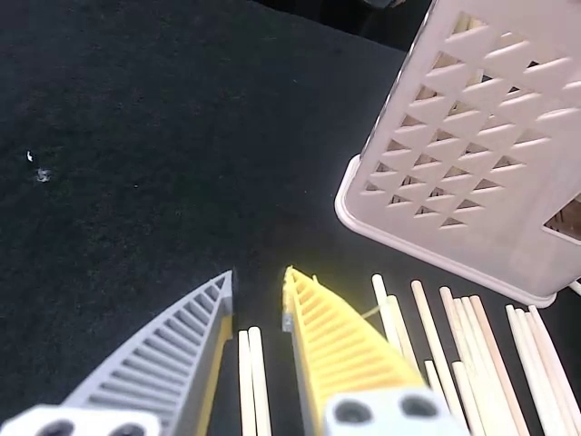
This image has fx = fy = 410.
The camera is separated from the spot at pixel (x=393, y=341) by 21 centimeters.
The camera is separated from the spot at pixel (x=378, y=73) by 37 centimeters.
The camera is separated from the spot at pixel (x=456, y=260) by 24 centimeters.
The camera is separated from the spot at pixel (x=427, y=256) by 24 centimeters.
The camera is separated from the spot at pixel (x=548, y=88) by 16 centimeters.
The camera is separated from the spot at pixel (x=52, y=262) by 20 centimeters.
